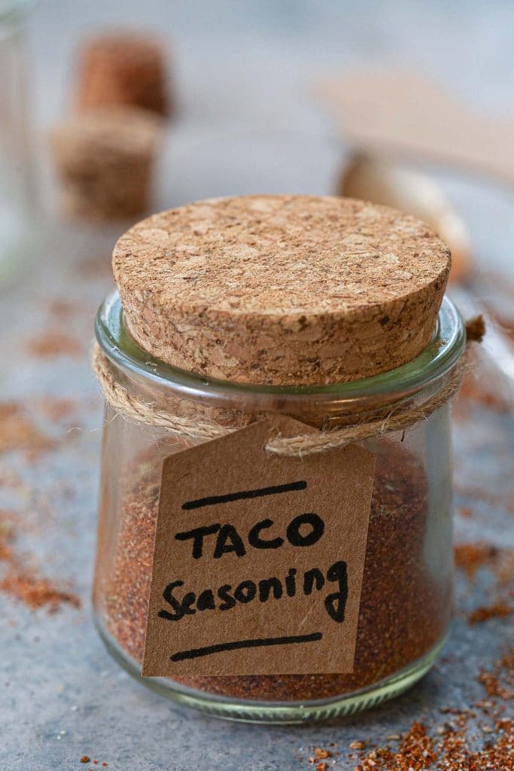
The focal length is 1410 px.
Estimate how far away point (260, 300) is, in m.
0.250
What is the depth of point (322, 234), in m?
0.279
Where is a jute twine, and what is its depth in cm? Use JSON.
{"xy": [284, 443], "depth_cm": 25.3}
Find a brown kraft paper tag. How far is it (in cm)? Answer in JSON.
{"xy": [258, 558], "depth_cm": 26.2}
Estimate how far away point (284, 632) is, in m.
0.267
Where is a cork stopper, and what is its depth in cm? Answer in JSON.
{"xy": [281, 287], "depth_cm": 25.5}
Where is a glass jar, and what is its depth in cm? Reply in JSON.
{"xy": [390, 539], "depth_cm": 26.8}
